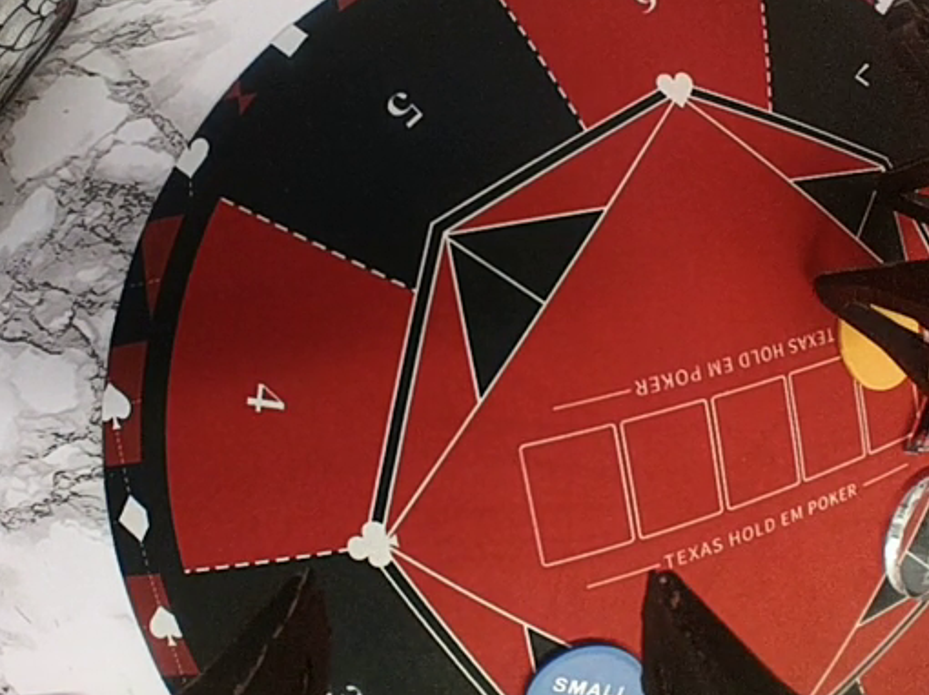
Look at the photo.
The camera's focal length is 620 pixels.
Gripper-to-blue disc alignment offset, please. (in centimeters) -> 4.2 cm right / 12.6 cm down.
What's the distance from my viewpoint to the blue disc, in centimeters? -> ~19.5 cm.
